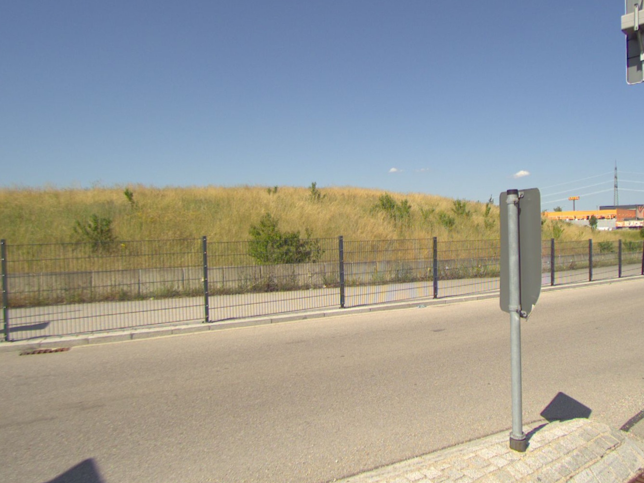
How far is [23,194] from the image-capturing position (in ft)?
73.8

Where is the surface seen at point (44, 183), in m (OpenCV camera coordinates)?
(-13.28, -2.73, 24.64)

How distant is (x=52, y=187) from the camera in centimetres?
2488

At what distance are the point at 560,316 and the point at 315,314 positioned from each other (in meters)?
4.51

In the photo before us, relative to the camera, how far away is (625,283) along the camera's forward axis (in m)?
14.2

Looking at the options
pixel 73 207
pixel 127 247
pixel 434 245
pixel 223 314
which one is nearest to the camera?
pixel 223 314

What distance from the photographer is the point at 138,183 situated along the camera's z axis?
2817cm

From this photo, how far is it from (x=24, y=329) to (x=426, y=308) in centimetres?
681

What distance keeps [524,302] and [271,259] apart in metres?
6.69

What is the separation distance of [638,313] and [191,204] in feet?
61.6

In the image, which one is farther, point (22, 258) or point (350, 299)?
point (22, 258)

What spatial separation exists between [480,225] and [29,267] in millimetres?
25395

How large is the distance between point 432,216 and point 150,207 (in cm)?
1493

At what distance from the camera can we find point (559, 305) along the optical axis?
9.77 m

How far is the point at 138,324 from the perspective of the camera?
8.16m

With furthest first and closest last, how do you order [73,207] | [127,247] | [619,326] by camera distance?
[73,207] → [127,247] → [619,326]

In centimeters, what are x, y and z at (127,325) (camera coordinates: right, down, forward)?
(-308, 129, 806)

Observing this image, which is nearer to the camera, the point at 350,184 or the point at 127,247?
the point at 127,247

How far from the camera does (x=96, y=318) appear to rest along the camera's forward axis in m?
9.09

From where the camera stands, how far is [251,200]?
2433cm

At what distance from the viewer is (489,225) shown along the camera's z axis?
31.6 m

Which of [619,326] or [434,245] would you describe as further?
[434,245]

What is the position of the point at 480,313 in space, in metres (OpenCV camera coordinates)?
(2.96, 1.29, 8.72)
